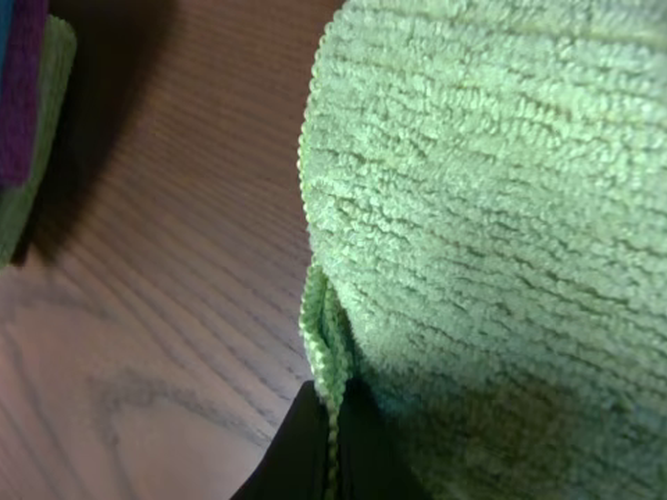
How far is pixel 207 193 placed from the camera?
172mm

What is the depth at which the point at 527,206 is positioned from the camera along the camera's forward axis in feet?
0.23

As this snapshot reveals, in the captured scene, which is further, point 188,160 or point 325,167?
point 188,160

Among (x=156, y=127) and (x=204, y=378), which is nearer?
(x=204, y=378)

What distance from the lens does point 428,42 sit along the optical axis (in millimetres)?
73

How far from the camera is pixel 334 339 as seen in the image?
91 millimetres

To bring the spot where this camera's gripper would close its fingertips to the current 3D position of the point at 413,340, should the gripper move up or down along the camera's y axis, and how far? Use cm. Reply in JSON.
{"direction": "up", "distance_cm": 1.8}

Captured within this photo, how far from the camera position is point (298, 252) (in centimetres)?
15.2

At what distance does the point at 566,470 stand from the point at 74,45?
9.72 inches

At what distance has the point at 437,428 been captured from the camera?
8.3 cm

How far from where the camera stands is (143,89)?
0.630 ft

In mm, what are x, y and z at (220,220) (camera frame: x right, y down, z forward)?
(-42, -11, 168)

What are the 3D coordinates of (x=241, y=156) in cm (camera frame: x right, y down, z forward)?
(-3.4, -3.5, 16.6)

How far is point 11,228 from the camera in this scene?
0.691ft

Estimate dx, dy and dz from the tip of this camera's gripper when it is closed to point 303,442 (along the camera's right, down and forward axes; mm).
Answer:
(-3, -6, -28)

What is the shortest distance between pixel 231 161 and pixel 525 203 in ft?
0.40

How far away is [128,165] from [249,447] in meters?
0.13

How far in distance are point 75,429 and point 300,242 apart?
138 millimetres

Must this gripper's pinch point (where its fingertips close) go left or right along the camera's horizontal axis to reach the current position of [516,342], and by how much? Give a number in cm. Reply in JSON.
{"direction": "right", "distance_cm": 3.1}

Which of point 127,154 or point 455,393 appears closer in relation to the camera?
point 455,393

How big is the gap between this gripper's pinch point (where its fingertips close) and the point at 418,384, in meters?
0.02

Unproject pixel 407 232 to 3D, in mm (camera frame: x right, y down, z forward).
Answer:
(13, -3, 78)

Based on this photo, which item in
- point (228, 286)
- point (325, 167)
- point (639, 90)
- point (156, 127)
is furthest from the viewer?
point (156, 127)

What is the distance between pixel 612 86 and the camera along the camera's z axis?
0.06 meters

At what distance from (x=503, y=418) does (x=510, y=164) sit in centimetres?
4.2

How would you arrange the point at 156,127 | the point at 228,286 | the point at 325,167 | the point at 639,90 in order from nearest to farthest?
the point at 639,90 < the point at 325,167 < the point at 228,286 < the point at 156,127

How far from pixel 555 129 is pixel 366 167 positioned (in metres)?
0.03
